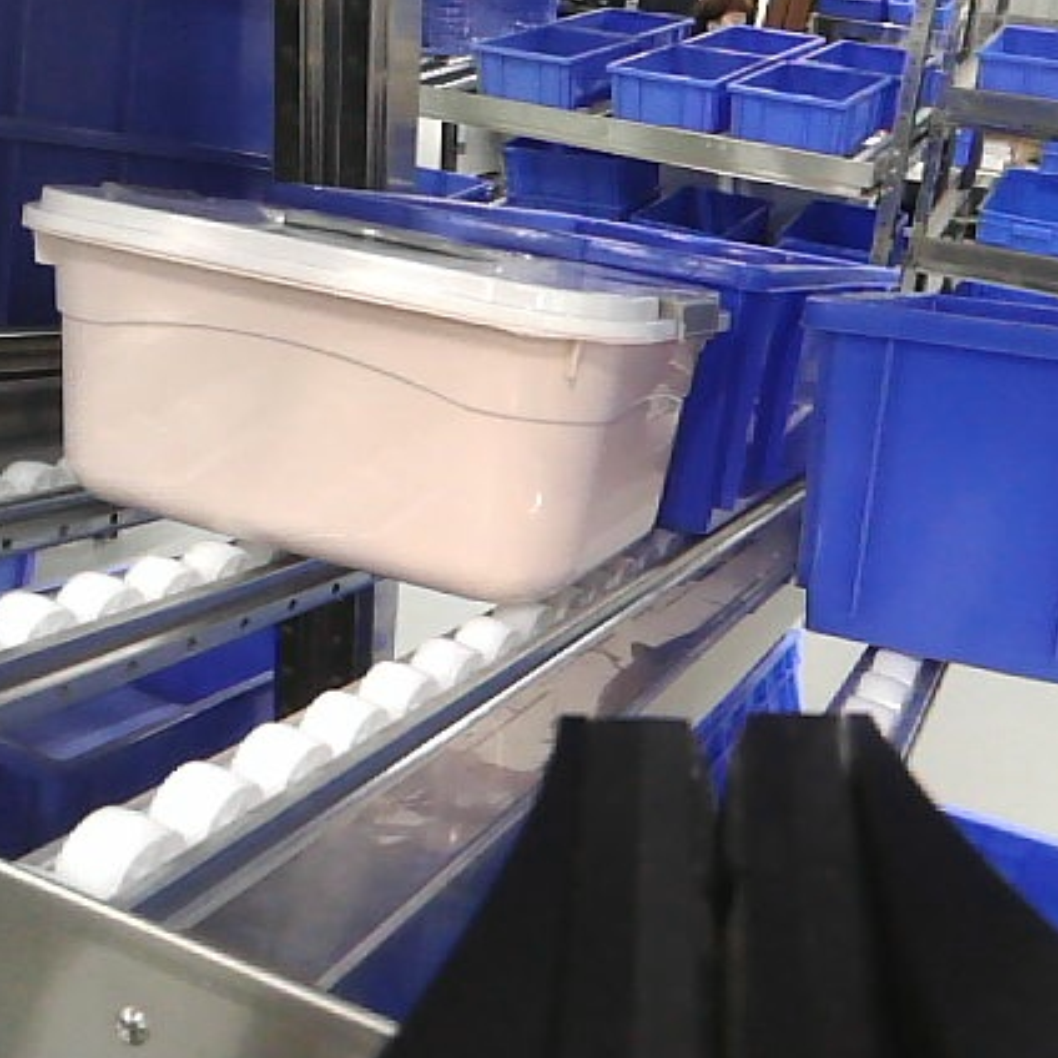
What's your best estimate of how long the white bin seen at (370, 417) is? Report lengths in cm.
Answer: About 30.1 centimetres, I think.
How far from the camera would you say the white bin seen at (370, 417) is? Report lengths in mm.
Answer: The white bin seen at (370, 417) sits about 553 millimetres away.
